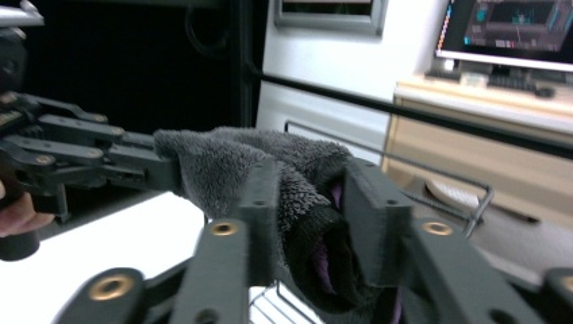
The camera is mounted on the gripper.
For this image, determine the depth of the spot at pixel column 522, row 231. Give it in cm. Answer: 157.0 cm
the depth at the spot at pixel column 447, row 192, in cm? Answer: 169.1 cm
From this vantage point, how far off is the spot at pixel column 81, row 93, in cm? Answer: 117.0 cm
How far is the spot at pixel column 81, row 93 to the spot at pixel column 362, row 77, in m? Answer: 1.216 m
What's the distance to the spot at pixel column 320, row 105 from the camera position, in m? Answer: 1.619 m
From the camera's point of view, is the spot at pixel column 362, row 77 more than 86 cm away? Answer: yep
